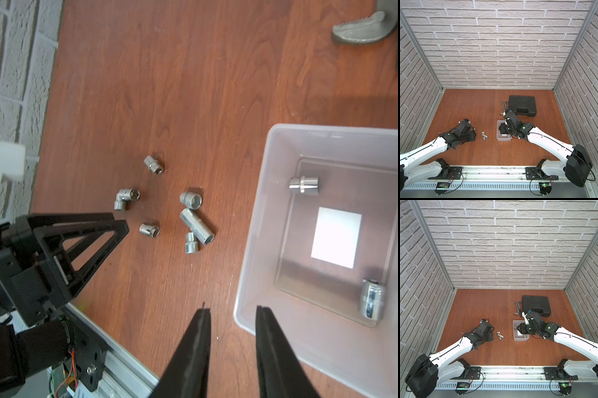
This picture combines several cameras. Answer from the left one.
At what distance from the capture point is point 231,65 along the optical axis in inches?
10.59

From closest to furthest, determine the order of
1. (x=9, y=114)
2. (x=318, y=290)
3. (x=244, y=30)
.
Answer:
1. (x=318, y=290)
2. (x=244, y=30)
3. (x=9, y=114)

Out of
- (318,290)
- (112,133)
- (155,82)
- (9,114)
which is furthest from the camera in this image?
(9,114)

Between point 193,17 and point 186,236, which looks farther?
point 193,17

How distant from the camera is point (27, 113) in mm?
613

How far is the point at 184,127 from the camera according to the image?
313 millimetres

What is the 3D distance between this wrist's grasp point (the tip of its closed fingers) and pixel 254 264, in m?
0.086

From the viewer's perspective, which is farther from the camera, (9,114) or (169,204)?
(9,114)

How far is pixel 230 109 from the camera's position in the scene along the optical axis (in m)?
0.266

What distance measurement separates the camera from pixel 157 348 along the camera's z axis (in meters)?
0.314

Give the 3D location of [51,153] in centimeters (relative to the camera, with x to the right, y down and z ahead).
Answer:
(-30.8, -9.2, 53.7)

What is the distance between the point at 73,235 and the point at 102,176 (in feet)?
0.641

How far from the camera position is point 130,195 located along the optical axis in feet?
1.137

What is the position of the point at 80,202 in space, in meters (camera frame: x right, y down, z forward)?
(-0.212, 0.006, 0.455)

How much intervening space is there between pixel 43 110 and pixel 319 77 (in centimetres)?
67.3

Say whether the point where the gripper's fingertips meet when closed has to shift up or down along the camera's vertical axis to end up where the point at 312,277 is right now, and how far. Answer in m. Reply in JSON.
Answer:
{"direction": "down", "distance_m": 0.019}

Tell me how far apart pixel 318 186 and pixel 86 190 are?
40.0 centimetres

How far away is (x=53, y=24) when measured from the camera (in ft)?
2.034

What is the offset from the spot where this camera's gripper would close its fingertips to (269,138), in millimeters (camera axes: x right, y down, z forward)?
(36, -91, 64)

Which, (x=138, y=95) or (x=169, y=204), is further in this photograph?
(x=138, y=95)

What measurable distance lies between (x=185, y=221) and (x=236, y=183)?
7.6cm

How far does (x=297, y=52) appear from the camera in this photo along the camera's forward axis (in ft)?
0.723

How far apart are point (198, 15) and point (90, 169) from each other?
301 millimetres

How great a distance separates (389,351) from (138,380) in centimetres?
31.1

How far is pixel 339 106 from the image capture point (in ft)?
0.631

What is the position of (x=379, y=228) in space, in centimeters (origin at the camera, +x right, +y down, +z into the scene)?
(15.2, 2.3, 16.6)

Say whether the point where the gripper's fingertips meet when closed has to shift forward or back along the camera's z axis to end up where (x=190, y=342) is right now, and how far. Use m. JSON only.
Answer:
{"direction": "back", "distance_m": 0.018}
